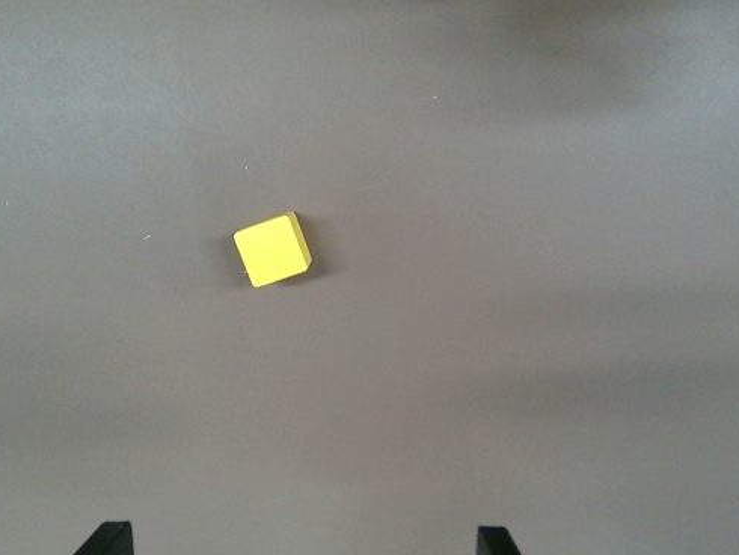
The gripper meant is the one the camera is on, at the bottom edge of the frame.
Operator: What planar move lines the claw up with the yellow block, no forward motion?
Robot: Left 50 millimeters and up 87 millimeters
